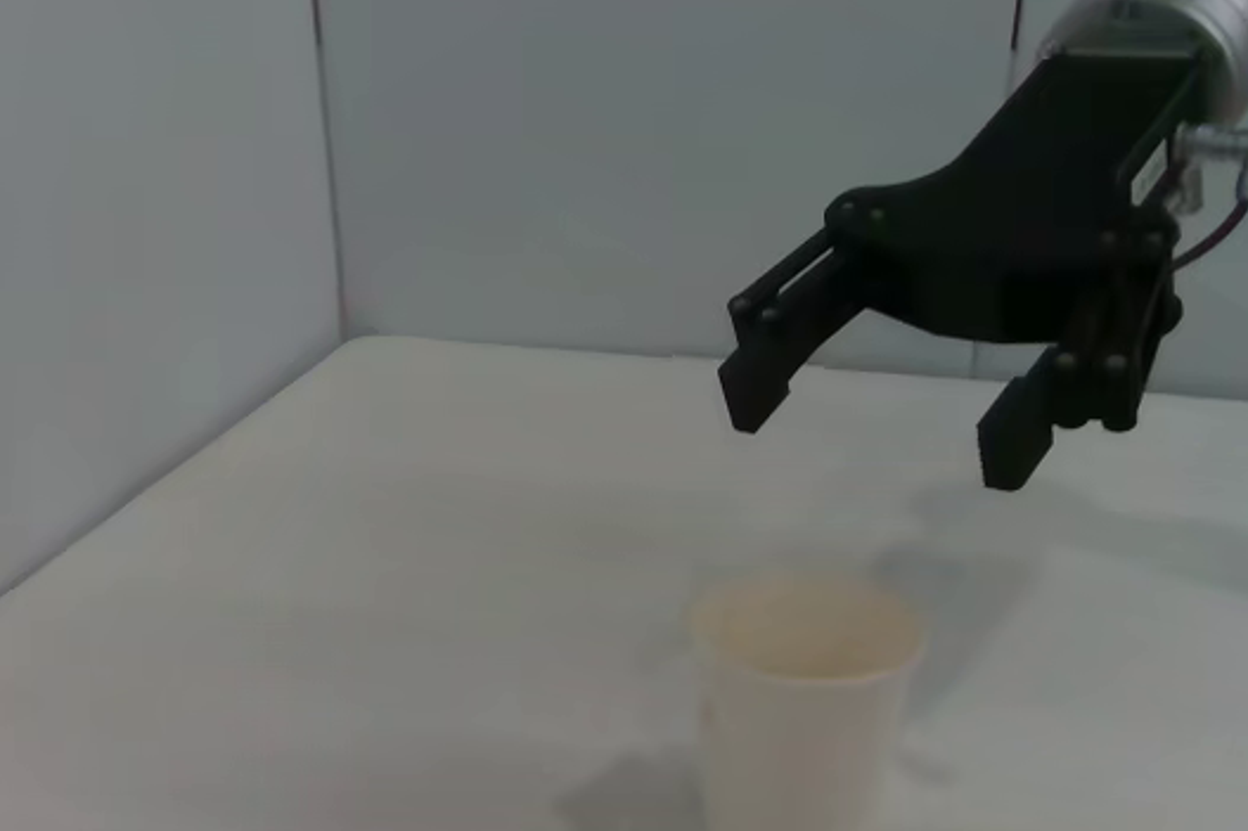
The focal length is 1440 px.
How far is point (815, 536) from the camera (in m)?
0.677
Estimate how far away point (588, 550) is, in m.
0.667
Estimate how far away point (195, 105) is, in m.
0.738
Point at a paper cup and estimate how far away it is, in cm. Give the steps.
Pixel: (803, 725)
Edge pixels: (698, 731), (899, 724)
Size in pixels = sqrt((899 - 698)^2 + (731 - 724)^2) = 201 px
Real size: about 6.0 cm
Distance from the camera = focal length * real size / size in pixels = 1440 * 6.0 / 201 = 43.0 cm
